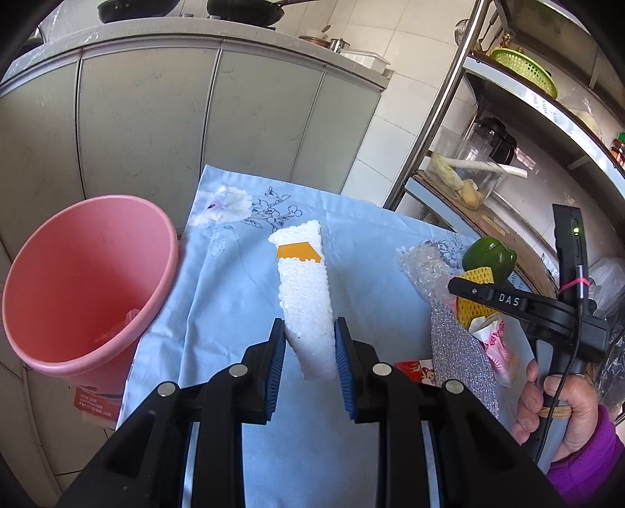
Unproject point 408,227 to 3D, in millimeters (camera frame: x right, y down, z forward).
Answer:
(159, -62, 369)

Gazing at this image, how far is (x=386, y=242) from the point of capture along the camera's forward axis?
12.92 inches

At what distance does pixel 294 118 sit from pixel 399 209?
0.605 meters

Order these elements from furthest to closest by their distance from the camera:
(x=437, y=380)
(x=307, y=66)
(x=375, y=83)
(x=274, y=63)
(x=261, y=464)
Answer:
(x=375, y=83) → (x=307, y=66) → (x=274, y=63) → (x=437, y=380) → (x=261, y=464)

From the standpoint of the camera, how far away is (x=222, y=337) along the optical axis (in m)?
0.168

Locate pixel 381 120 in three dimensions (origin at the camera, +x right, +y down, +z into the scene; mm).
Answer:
(334, -680, 949)

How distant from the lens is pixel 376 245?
0.317 meters

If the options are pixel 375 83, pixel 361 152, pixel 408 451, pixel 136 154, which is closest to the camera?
pixel 408 451

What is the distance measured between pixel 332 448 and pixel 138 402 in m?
0.131

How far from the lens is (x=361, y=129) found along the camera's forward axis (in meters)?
1.005

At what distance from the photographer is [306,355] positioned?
11.8 cm

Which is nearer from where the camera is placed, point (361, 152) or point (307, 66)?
point (307, 66)

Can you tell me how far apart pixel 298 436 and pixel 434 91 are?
3.771 ft

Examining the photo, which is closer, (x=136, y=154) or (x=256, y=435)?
(x=256, y=435)

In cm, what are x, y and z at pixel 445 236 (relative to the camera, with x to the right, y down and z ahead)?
(24.9, -5.4, 39.5)

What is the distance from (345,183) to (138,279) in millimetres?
1136

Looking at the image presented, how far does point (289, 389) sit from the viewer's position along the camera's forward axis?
156 mm

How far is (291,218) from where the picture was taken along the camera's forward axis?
29.7cm

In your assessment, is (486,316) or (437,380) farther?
(486,316)

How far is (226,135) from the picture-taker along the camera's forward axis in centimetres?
65.6

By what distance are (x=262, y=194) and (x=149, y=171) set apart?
1.707 ft

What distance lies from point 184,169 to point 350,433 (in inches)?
30.84

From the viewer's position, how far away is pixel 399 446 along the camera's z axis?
0.045 metres
